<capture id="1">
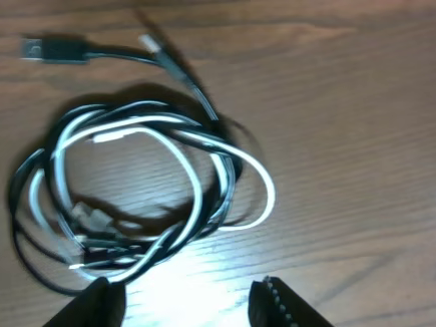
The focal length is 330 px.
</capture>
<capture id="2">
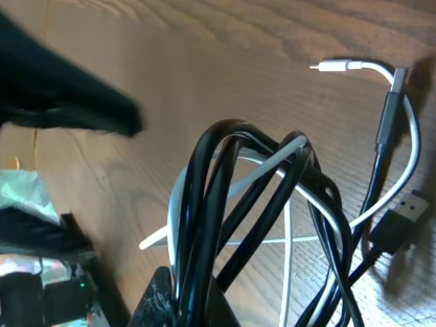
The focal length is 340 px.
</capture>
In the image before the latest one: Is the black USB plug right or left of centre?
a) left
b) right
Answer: a) left
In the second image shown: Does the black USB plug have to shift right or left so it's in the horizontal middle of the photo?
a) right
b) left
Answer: b) left
